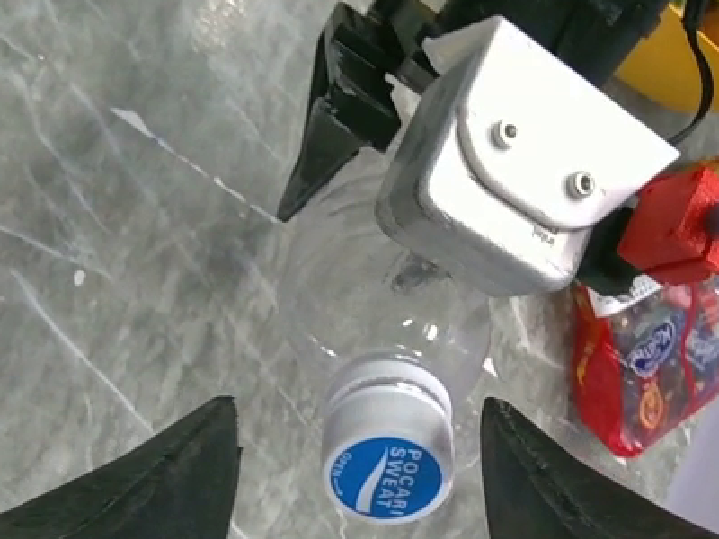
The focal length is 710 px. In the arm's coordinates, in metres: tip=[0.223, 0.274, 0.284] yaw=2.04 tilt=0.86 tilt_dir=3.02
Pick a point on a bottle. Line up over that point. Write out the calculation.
Bottle: pixel (390, 336)
Where the gripper would land: (345, 410)
Error right in the image ≈ 0.026 m
Error up in the image ≈ 0.009 m
Image right, in the arm's axes = (cos(yaw), sin(yaw)) = (cos(2.04), sin(2.04)) = (-0.452, 0.892)
Image up, in the arm's axes = (-sin(yaw), cos(yaw)) = (-0.892, -0.452)
Move = error right × image right + error up × image up = 0.026 × (-0.452, 0.892) + 0.009 × (-0.892, -0.452) = (-0.020, 0.019) m
Goal = tip + move = (0.223, 0.274) + (-0.020, 0.019) = (0.203, 0.293) m
Length of the move = √((-0.020)² + 0.019²) = 0.028 m
Lined up before the move (within 0.02 m)? 0.028 ≥ 0.02, so no
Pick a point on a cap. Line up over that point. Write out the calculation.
Cap: pixel (387, 448)
Where the gripper would land: (345, 410)
Error right in the image ≈ 0.006 m
Error up in the image ≈ -0.008 m
Image right, in the arm's axes = (cos(yaw), sin(yaw)) = (cos(2.04), sin(2.04)) = (-0.452, 0.892)
Image up, in the arm's axes = (-sin(yaw), cos(yaw)) = (-0.892, -0.452)
Move = error right × image right + error up × image up = 0.006 × (-0.452, 0.892) + (-0.008) × (-0.892, -0.452) = (0.004, 0.009) m
Goal = tip + move = (0.223, 0.274) + (0.004, 0.009) = (0.227, 0.283) m
Length of the move = √(0.004² + 0.009²) = 0.010 m
Lined up before the move (within 0.02 m)? 0.010 < 0.02, so yes
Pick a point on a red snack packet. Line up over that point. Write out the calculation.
Red snack packet: pixel (649, 358)
Where the gripper would land: (345, 410)
Error right in the image ≈ 0.385 m
Error up in the image ≈ -0.081 m (measured parallel to the ground, though from here the point appears above the landing spot)
Image right, in the arm's axes = (cos(yaw), sin(yaw)) = (cos(2.04), sin(2.04)) = (-0.452, 0.892)
Image up, in the arm's axes = (-sin(yaw), cos(yaw)) = (-0.892, -0.452)
Move = error right × image right + error up × image up = 0.385 × (-0.452, 0.892) + (-0.081) × (-0.892, -0.452) = (-0.102, 0.380) m
Goal = tip + move = (0.223, 0.274) + (-0.102, 0.380) = (0.121, 0.654) m
Length of the move = √((-0.102)² + 0.380²) = 0.393 m
Lined up before the move (within 0.02 m)? 0.393 ≥ 0.02, so no
